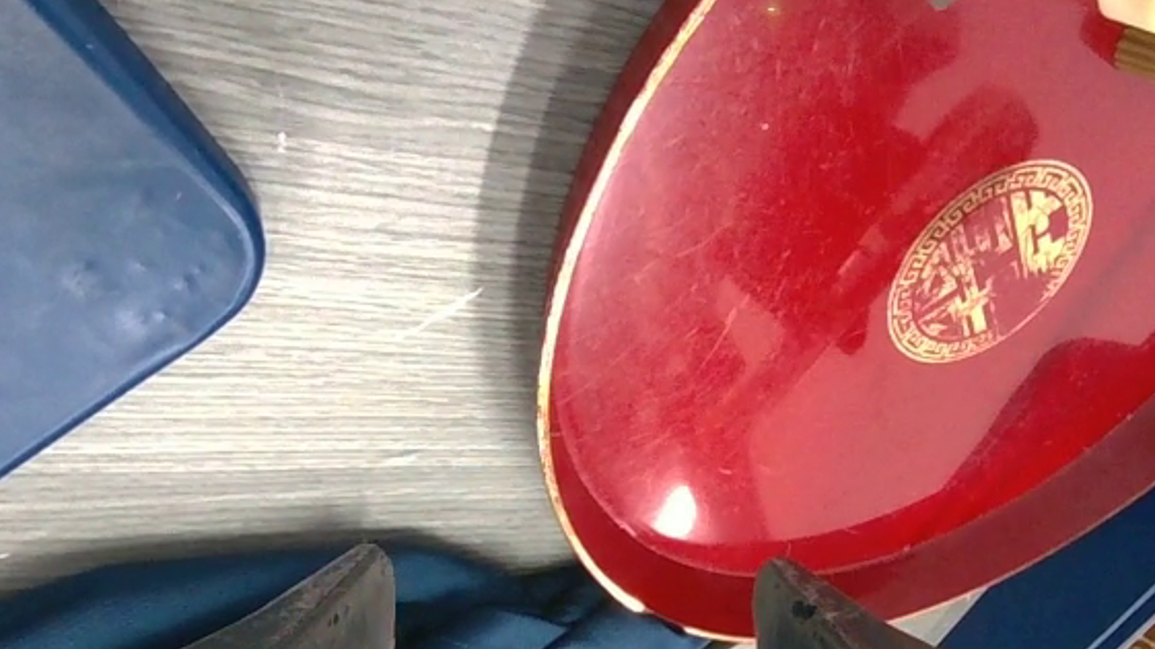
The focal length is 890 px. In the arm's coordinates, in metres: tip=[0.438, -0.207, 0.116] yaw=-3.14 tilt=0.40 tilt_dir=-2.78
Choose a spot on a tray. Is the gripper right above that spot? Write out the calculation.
Tray: pixel (783, 371)
Spot straight below the gripper: (430, 288)
Error right in the picture ≈ 0.103 m
Error up in the picture ≈ -0.050 m
Picture right, in the arm's axes = (cos(yaw), sin(yaw)) = (cos(-3.14), sin(-3.14)) = (-1.000, -0.002)
Picture up, in the arm's axes = (-sin(yaw), cos(yaw)) = (0.002, -1.000)
Move = error right × picture right + error up × picture up = 0.103 × (-1.000, -0.002) + (-0.050) × (0.002, -1.000) = (-0.103, 0.050) m
Target = tip + move = (0.438, -0.207) + (-0.103, 0.050) = (0.335, -0.157) m
Length of the move = √((-0.103)² + 0.050²) = 0.114 m
Lined up (within 0.02 m)? 0.114 ≥ 0.02, so no
